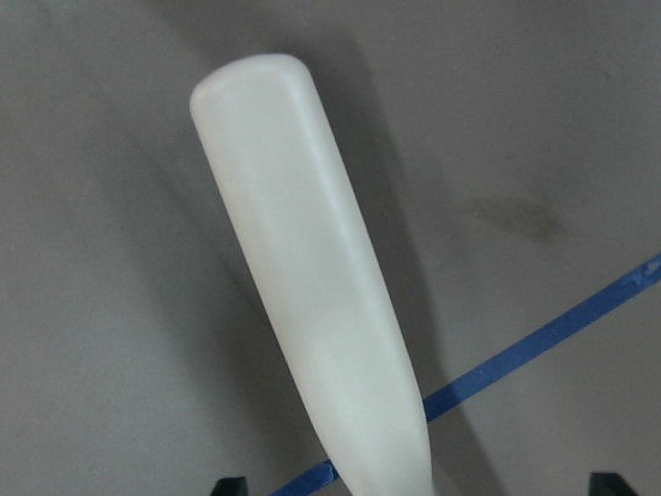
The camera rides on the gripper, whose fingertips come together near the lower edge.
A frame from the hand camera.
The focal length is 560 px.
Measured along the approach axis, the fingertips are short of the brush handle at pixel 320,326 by 2 cm.
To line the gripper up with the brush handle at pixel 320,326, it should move 3 cm left and 4 cm up.
